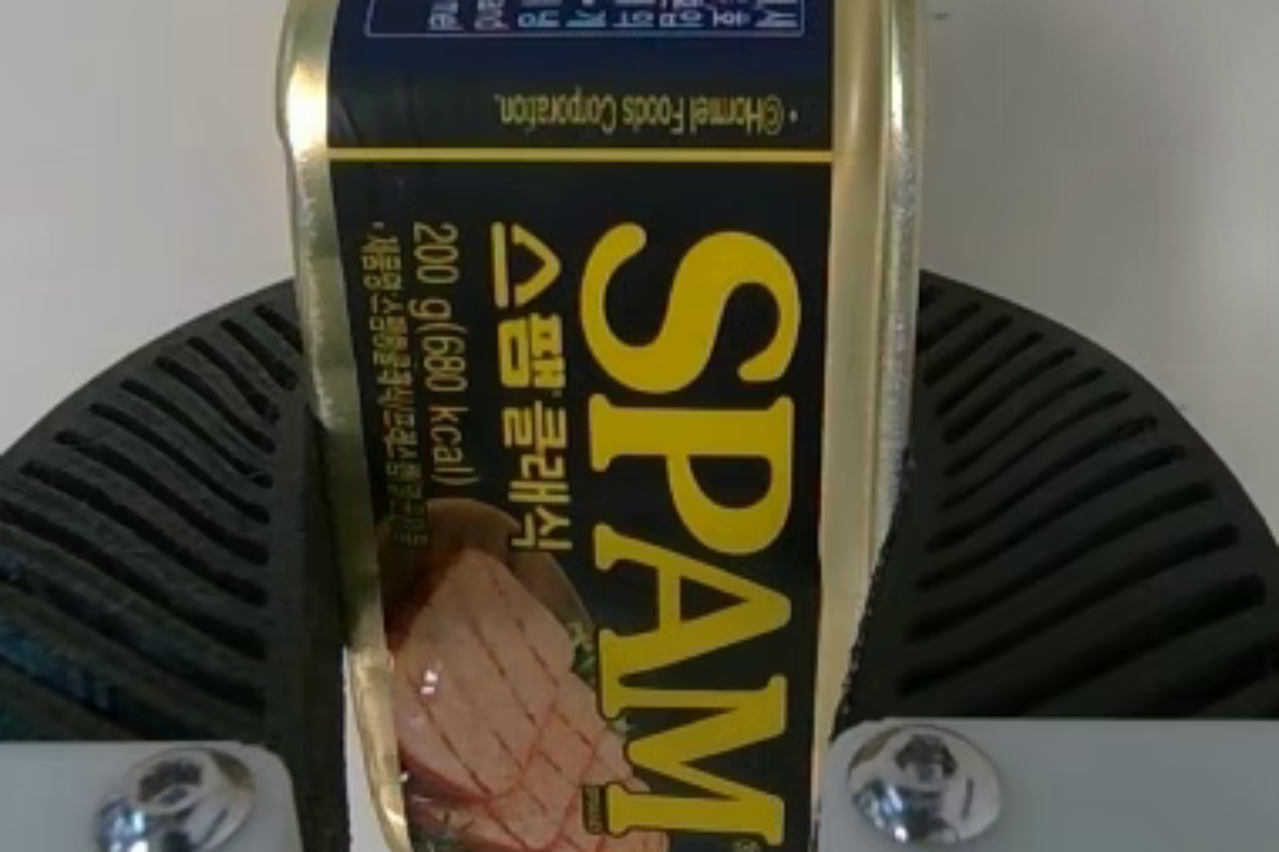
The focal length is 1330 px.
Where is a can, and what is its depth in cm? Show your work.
Position in the image: (604, 149)
Endpoints: (311, 387), (907, 387)
Apparent size = 907 - 311 = 596 px
Actual size ≈ 4.5 cm
Distance from the camera = focal length × actual size / apparent size = 1330 × 4.5 / 596 = 10.0 cm
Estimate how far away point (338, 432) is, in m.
0.101
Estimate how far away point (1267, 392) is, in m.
0.194
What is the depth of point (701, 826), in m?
0.112
